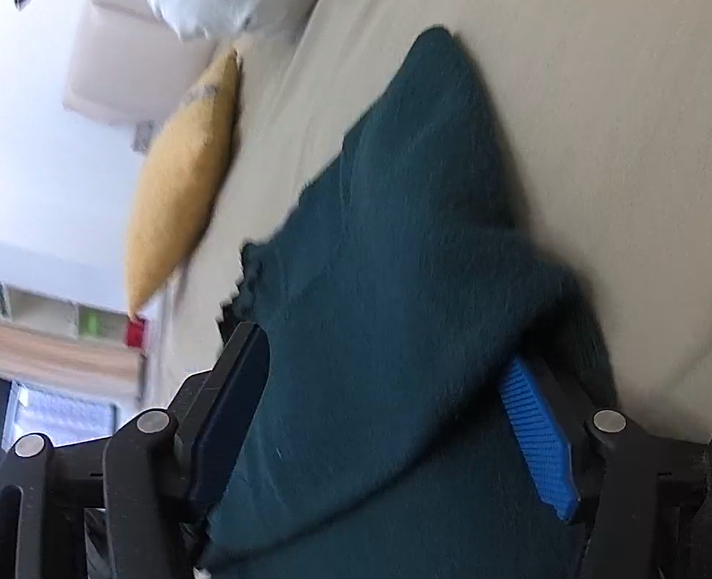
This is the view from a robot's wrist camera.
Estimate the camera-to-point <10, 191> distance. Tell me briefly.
1.86 meters or so.
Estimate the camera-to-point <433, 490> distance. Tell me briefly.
0.13 meters or so.
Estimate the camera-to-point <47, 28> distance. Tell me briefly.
1.38 meters or so.
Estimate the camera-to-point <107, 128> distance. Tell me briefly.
1.85 meters or so.
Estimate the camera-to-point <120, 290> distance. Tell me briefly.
2.22 meters or so.
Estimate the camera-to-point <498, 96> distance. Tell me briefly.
0.14 meters or so.
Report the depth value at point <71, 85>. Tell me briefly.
I'd estimate 1.54 meters.
